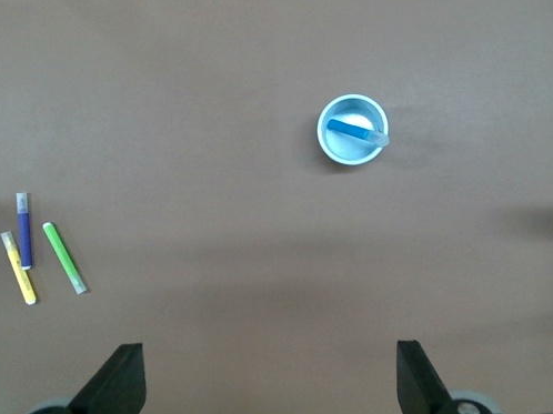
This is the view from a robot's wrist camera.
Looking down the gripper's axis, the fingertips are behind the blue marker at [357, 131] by 16.8in.
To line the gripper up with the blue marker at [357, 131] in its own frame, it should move 3.6in right and 3.8in up.
